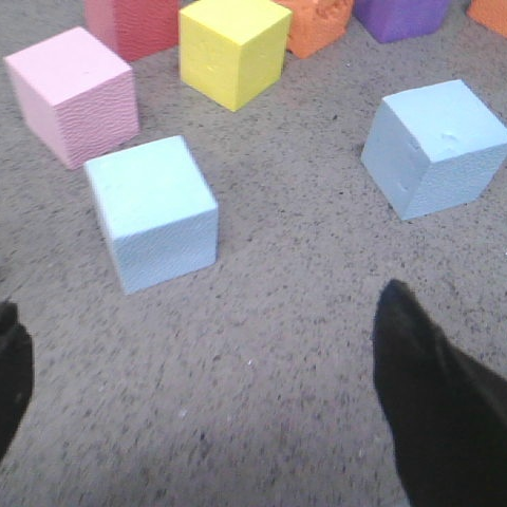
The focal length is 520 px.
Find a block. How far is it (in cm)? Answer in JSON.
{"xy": [437, 147], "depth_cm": 31.0}
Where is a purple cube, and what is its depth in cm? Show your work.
Pixel: (390, 20)
Opposite edges: (360, 21), (442, 21)
Size in the image = 442 - 360 = 82 px
Physical size ≈ 7.2 cm
Depth = focal length × physical size / size in the image = 520 × 7.2 / 82 = 45.7 cm
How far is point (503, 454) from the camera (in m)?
0.070
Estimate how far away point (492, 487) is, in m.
0.071
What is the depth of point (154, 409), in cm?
27.3
